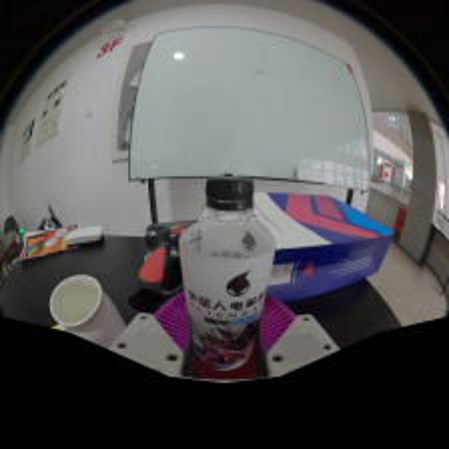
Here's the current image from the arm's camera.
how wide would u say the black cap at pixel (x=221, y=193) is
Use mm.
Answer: 17 millimeters
